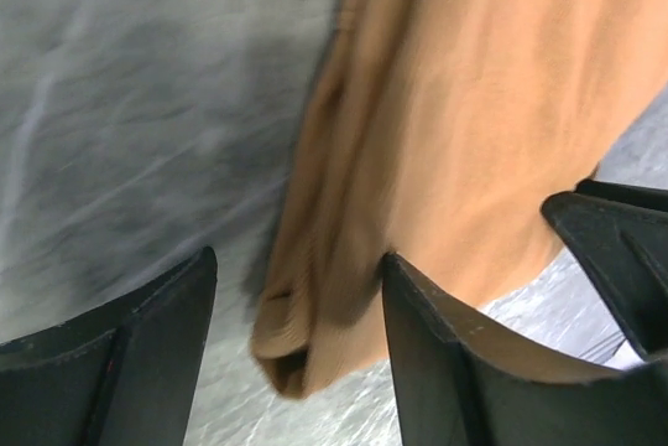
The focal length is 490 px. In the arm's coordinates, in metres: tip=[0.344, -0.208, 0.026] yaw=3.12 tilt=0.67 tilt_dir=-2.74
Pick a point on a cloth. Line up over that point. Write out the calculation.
Cloth: pixel (507, 36)
Going straight down, the gripper lands at: (288, 254)
Error right in the picture: about 0.077 m
Error up in the picture: about 0.057 m
Picture right, in the arm's axes = (cos(yaw), sin(yaw)) = (cos(3.12), sin(3.12)) = (-1.000, 0.022)
Picture up, in the arm's axes = (-sin(yaw), cos(yaw)) = (-0.022, -1.000)
Move = error right * picture right + error up * picture up = 0.077 * (-1.000, 0.022) + 0.057 * (-0.022, -1.000) = (-0.078, -0.055) m
Target = tip + move = (0.344, -0.208) + (-0.078, -0.055) = (0.266, -0.263) m
Length of the move = sqrt((-0.078)^2 + (-0.055)^2) = 0.095 m
Lined up already (within 0.02 m)? 0.095 >= 0.02, so no
